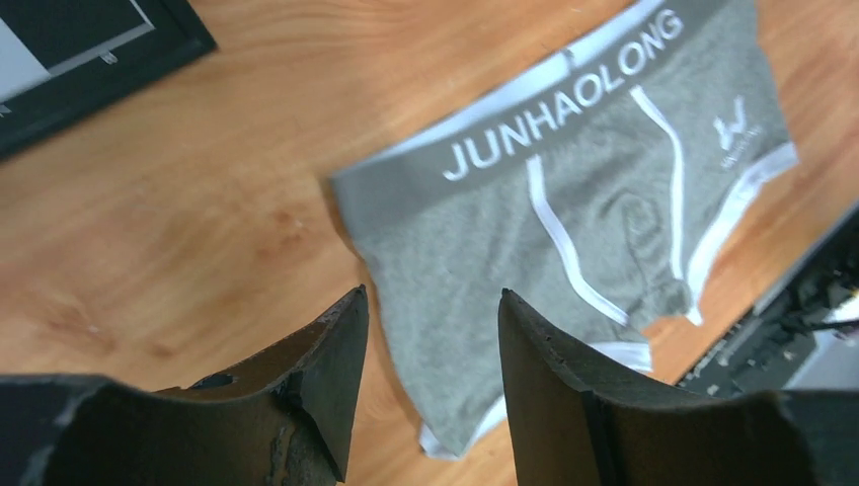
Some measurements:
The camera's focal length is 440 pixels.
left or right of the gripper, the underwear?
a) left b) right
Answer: b) right
